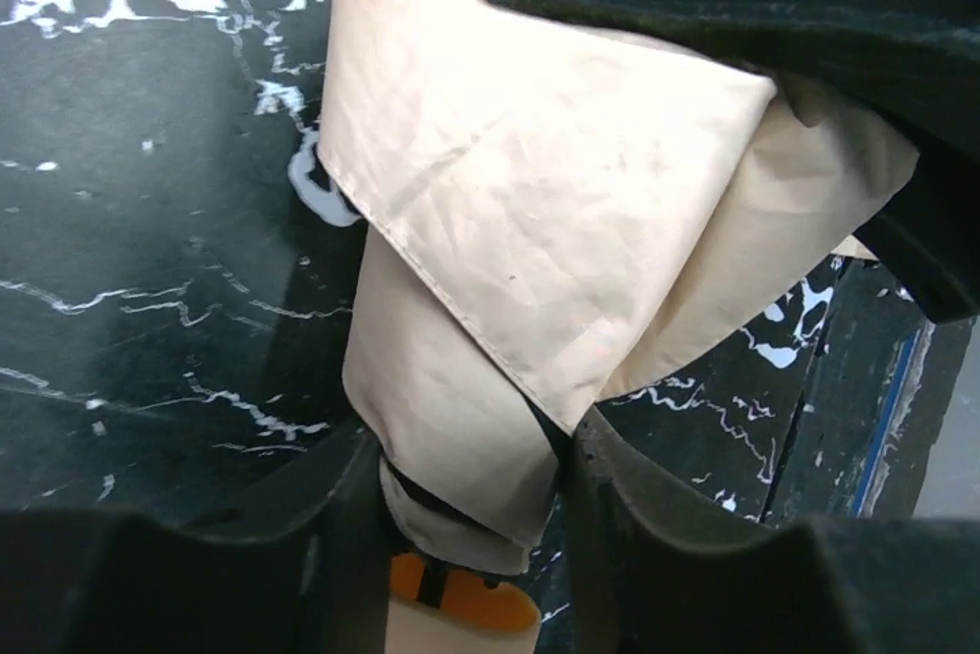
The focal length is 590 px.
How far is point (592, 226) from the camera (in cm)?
10.0
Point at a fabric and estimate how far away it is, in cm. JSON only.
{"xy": [605, 184], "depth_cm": 9.9}
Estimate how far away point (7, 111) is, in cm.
10.7
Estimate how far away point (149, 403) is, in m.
0.126
